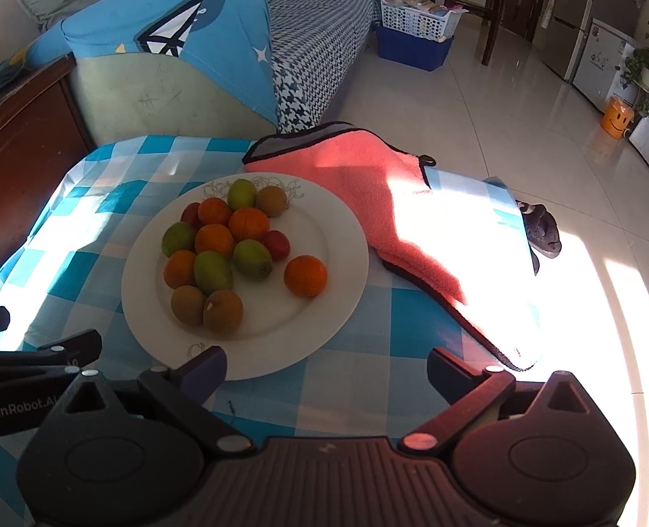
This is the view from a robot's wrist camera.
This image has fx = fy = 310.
Need the closer of pixel x=278, y=24 and pixel x=263, y=262 to the camera. Pixel x=263, y=262.
For this image, determine the depth of pixel x=577, y=262. No need to be exact. ~671 millimeters.
How far is pixel x=562, y=89 from where the picture was taken? No need to be exact. ~1663 millimeters.
What's the range from the camera to pixel x=295, y=186? No need to be exact. ~296 millimeters.
